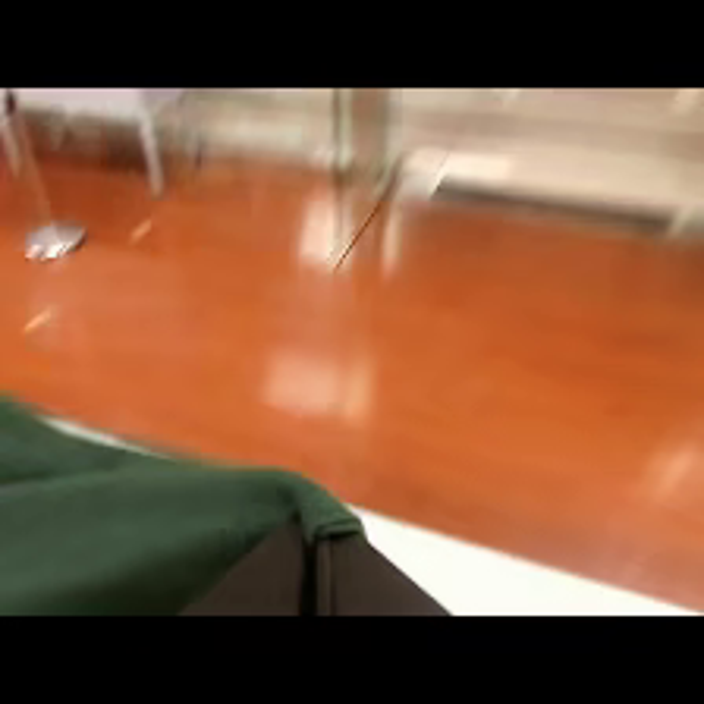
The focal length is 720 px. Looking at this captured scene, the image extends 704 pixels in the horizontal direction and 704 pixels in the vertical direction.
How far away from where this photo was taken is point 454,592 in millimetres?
809
